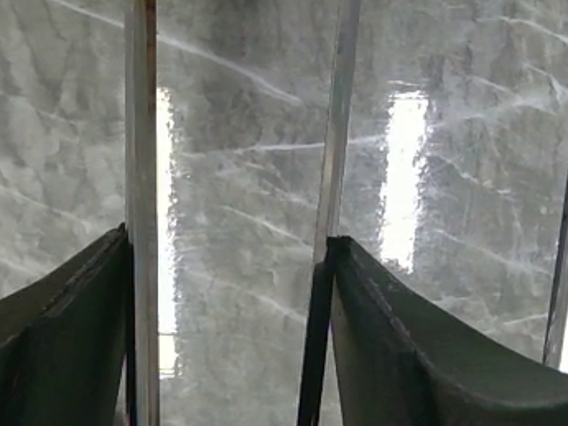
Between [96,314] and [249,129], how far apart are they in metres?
0.138

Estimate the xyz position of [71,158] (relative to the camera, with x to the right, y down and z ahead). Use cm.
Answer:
(-8.1, -2.1, 24.2)

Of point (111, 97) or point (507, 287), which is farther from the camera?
point (507, 287)

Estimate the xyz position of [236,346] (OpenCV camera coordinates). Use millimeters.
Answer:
(-20, 55, 270)

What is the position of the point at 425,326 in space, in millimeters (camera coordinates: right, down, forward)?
(20, 16, 93)

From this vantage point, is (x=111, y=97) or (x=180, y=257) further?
(x=180, y=257)

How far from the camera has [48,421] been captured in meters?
0.090

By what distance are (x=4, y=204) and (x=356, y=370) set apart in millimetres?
186

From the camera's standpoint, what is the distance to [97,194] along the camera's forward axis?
0.812 feet

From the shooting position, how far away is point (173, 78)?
0.767 ft

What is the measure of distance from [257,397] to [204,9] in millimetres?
161

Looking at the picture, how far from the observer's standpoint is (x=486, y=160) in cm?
24.8

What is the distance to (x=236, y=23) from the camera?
0.749 ft

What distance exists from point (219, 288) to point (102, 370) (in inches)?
5.63

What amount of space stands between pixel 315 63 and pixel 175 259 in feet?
0.309

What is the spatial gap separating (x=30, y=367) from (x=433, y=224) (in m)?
0.196

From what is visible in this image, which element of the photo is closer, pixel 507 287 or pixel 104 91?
pixel 104 91

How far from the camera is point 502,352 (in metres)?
0.085

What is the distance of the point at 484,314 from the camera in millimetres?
269

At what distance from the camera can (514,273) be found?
264 millimetres

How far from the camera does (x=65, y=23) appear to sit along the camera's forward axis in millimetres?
226
